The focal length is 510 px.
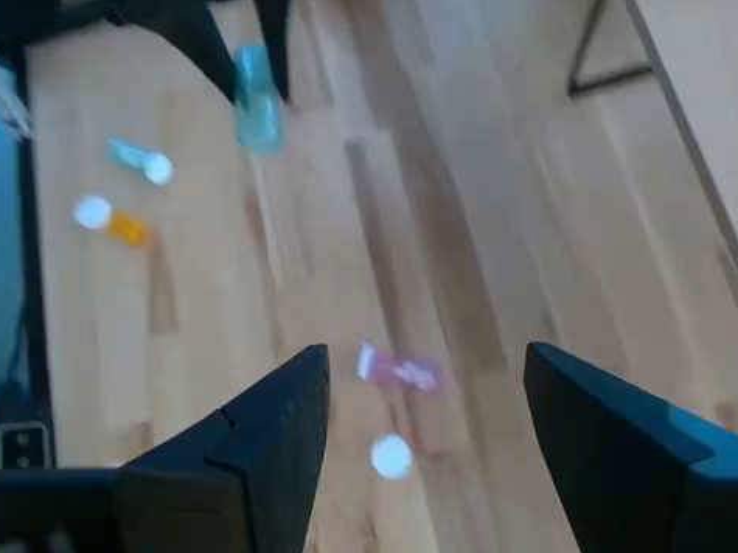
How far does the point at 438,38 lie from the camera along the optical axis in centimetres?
46.4

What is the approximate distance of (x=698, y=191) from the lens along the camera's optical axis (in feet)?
1.288

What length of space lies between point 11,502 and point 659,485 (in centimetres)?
6.8

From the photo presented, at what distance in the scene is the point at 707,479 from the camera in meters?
0.054

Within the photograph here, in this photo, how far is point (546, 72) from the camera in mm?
438

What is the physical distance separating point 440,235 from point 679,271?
18.9 cm

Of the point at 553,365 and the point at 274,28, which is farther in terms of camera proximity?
the point at 274,28

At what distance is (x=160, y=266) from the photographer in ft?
1.541

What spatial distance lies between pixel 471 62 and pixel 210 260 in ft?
0.970

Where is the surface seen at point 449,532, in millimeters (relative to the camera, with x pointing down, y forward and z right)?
(194, 379, 62)

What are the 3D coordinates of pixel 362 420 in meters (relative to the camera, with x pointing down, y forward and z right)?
(0.116, 0.408, -0.005)

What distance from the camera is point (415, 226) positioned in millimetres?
432

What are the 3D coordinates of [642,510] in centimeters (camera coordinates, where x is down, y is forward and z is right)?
(3.1, 6.6, 3.7)

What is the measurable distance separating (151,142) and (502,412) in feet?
1.347

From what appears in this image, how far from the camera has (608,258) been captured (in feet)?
1.299

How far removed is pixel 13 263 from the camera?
19.72 inches

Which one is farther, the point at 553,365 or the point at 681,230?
the point at 681,230

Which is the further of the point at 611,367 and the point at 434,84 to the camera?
the point at 434,84

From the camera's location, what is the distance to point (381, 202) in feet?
1.450

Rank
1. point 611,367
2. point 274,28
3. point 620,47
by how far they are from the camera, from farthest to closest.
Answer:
point 620,47, point 611,367, point 274,28

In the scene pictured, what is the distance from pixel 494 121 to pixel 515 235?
0.104m

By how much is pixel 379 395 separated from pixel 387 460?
0.167 feet

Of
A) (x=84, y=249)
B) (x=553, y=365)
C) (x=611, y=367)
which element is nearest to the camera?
(x=553, y=365)
